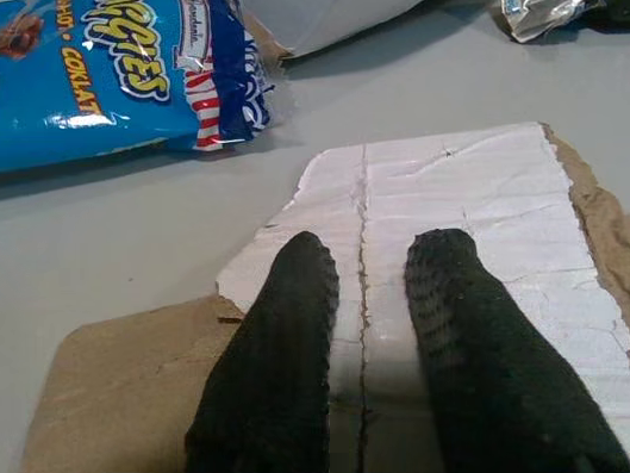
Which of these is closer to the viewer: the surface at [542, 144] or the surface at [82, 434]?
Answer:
the surface at [82, 434]
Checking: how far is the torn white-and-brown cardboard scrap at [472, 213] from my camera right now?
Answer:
12.3 cm
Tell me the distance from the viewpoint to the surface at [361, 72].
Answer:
19.9 cm
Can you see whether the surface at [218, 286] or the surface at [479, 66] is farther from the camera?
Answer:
the surface at [479, 66]
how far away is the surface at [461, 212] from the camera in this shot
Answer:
12.4 cm
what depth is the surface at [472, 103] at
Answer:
17.4 cm
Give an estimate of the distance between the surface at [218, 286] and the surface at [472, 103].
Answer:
11.6 cm
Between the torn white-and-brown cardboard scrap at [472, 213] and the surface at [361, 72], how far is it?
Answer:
10.0 cm
